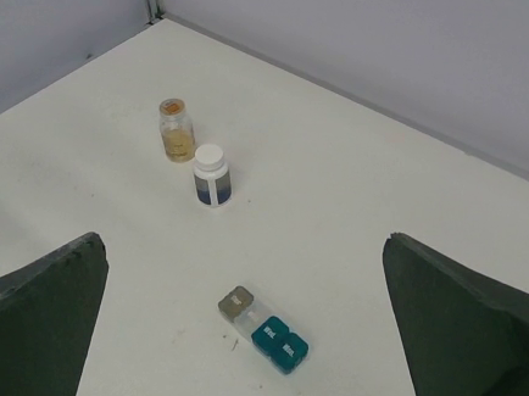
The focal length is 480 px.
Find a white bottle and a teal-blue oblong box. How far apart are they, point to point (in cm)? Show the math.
White bottle: at (212, 172), depth ≈ 64.1 cm
Teal-blue oblong box: at (293, 349), depth ≈ 52.4 cm
Gap across the image ≈ 22.1 cm
Depth gap = 64.1 − 52.4 = 11.7 cm
Total distance = √(gap across the image² + depth gap²) = √(22.1² + 11.7²) = 25.0 cm
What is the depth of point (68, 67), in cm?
101.5
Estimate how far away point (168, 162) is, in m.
0.753
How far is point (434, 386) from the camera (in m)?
0.110
